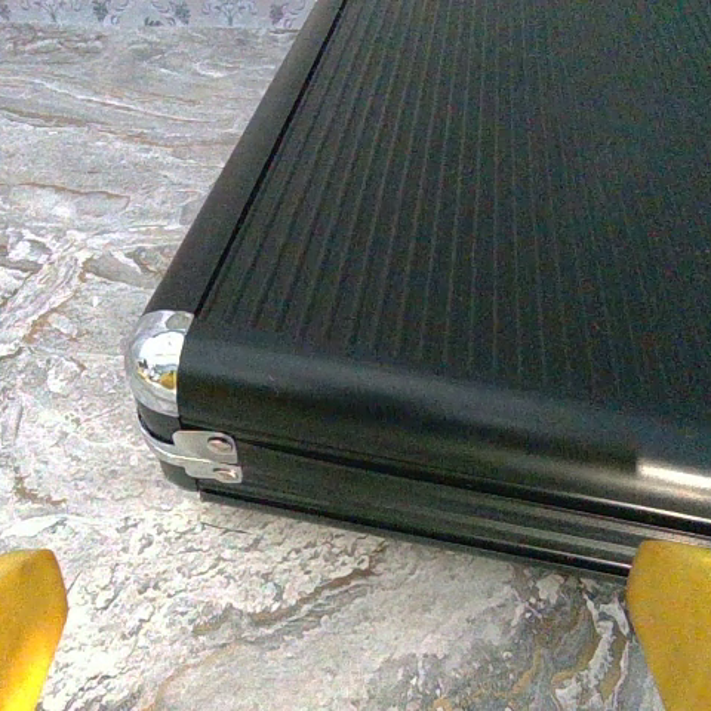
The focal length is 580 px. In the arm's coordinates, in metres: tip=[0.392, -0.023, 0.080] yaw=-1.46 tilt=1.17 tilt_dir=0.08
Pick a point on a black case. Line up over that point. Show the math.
Black case: at (502, 222)
Where the gripper would land: (334, 672)
Gap right in the image ≈ 0.041 m
Gap up in the image ≈ 0.088 m
Image right, in the arm's axes = (cos(yaw), sin(yaw)) = (cos(-1.46), sin(-1.46)) = (0.111, -0.994)
Image up, in the arm's axes = (-sin(yaw), cos(yaw)) = (0.994, 0.111)
Move = gap right * image right + gap up * image up = 0.041 * (0.111, -0.994) + 0.088 * (0.994, 0.111) = (0.092, -0.031) m
Goal = tip + move = (0.392, -0.023) + (0.092, -0.031) = (0.484, -0.054) m
Length of the move = sqrt(0.092^2 + (-0.031)^2) = 0.097 m
Already lined up (within 0.02 m)? 0.097 >= 0.02, so no
